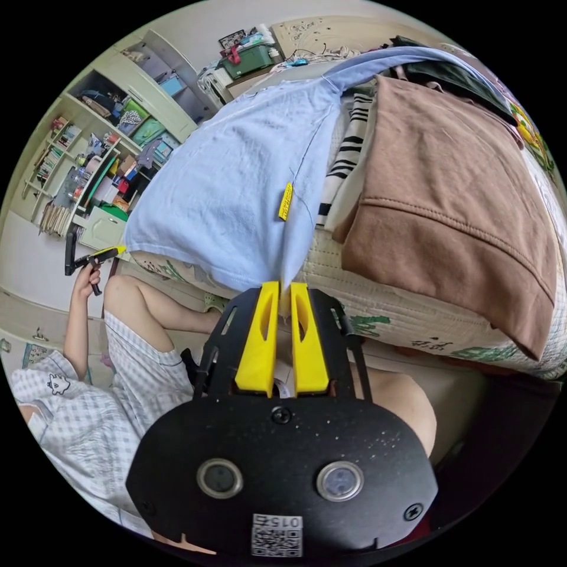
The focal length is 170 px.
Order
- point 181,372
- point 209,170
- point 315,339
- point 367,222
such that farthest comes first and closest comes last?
point 181,372
point 209,170
point 367,222
point 315,339

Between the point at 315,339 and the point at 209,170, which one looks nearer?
the point at 315,339

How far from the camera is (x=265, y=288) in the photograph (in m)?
0.113

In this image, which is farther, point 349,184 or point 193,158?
point 193,158

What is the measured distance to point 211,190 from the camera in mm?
194

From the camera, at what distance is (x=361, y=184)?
12.1 centimetres

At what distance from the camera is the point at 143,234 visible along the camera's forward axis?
26.5cm

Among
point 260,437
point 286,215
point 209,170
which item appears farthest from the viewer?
point 209,170

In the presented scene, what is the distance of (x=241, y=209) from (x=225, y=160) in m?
0.127

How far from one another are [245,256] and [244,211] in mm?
48

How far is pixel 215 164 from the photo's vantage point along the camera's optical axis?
214 mm

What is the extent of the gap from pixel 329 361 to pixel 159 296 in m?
0.528

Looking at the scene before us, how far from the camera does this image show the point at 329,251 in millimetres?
148

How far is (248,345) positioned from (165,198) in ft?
1.112

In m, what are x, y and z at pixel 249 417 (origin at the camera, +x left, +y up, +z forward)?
(0.011, -0.041, 0.044)

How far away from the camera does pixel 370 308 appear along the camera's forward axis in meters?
0.162

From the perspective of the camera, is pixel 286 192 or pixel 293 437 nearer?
pixel 293 437

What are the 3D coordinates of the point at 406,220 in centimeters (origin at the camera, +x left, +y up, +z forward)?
(-8.2, 4.6, 9.1)

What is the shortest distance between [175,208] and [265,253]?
196mm

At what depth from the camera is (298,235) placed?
0.433 feet

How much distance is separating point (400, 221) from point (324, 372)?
106 mm

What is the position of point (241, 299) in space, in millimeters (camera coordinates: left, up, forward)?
(27, -7, 102)

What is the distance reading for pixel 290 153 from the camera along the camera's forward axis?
16.1 centimetres
